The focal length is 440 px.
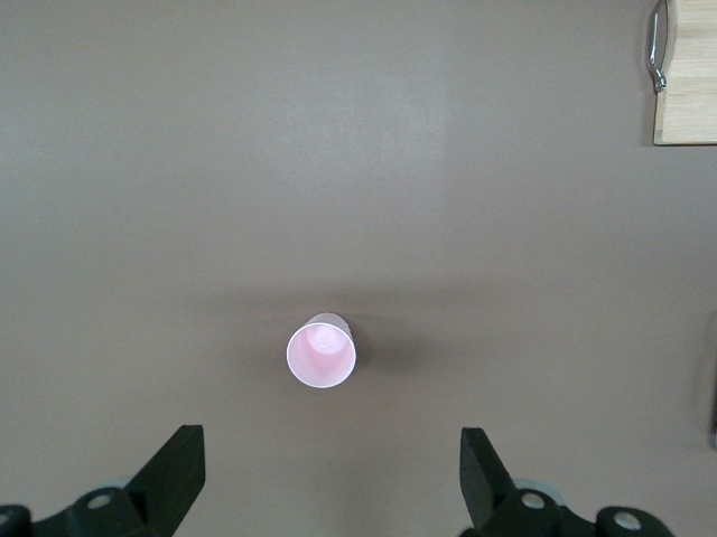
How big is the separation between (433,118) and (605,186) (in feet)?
0.748

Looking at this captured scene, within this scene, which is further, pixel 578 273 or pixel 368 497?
pixel 368 497

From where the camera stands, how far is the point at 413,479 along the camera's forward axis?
0.594 m

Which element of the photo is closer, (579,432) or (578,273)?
(578,273)

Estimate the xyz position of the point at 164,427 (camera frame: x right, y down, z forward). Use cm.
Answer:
(-26.7, 20.9, 58.1)

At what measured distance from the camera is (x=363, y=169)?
1.720 feet

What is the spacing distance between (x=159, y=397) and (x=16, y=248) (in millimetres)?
259

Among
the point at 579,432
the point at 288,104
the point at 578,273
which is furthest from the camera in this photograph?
the point at 579,432

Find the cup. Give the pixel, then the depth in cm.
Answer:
(322, 351), 55.5 cm

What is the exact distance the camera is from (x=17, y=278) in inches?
21.52

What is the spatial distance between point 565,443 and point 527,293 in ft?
0.717

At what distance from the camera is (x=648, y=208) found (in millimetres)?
532

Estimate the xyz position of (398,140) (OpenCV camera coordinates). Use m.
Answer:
(0.043, -0.159, 0.518)

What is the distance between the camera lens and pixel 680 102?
50.6 centimetres

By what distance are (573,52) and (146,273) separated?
1.908 feet

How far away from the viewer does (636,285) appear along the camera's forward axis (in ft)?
1.799

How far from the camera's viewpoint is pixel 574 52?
50.2 centimetres

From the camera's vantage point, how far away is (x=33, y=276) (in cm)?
54.6
